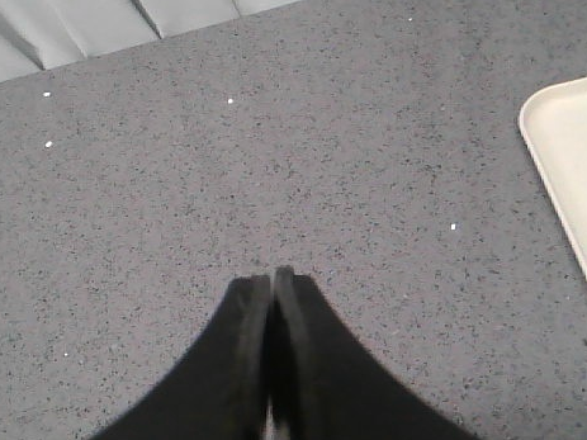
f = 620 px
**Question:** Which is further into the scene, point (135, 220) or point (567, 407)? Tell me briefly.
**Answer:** Farther: point (135, 220)

